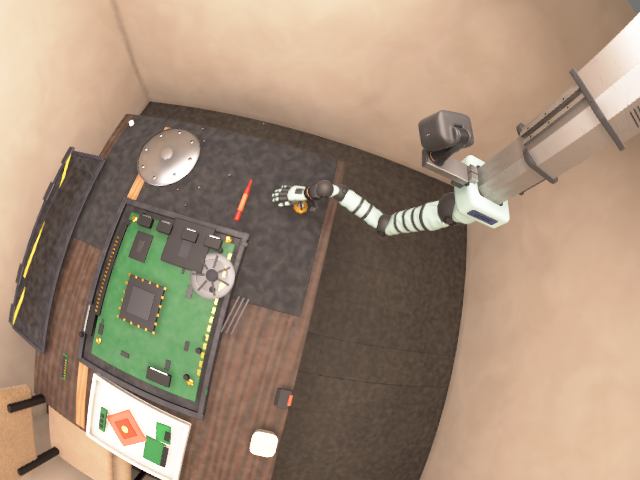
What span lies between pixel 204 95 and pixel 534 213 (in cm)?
298.2

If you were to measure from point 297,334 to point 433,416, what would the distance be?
1717mm

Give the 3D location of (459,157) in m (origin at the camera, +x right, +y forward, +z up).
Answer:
(1.275, 2.051, 0.754)

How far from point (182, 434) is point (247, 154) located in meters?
1.450

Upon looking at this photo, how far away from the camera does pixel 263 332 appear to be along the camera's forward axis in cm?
109.0

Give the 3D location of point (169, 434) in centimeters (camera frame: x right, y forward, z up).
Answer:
(-69.7, 81.6, -90.1)

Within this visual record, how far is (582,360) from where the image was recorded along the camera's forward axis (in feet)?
2.603

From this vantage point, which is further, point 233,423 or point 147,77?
point 147,77

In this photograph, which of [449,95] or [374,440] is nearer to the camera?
[449,95]

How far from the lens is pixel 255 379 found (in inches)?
40.20

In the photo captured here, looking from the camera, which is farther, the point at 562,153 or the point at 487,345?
the point at 487,345

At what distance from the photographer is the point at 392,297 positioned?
79.00 inches

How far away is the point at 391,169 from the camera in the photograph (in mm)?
2358

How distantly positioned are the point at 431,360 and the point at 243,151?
2130 mm

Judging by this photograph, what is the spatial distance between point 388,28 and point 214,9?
1.150 m

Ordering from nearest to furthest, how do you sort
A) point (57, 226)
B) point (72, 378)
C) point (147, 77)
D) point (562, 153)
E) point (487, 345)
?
1. point (562, 153)
2. point (72, 378)
3. point (57, 226)
4. point (487, 345)
5. point (147, 77)

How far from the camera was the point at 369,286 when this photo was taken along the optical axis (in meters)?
1.996

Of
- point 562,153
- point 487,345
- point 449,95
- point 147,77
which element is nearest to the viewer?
point 562,153

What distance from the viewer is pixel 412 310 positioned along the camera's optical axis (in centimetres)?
200.8

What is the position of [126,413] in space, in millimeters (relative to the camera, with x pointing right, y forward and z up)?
(-932, 798, -835)

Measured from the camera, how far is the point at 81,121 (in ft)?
4.190

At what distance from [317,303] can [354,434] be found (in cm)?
113.1

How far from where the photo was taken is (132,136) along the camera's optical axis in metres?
1.204
